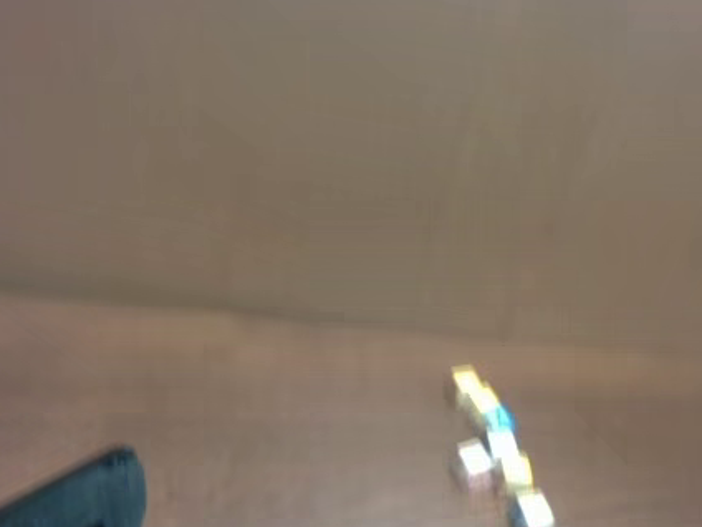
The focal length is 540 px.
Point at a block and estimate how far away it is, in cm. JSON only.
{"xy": [472, 461], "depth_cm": 55.8}
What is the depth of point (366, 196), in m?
0.628
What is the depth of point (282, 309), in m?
0.716
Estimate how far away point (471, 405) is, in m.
0.638
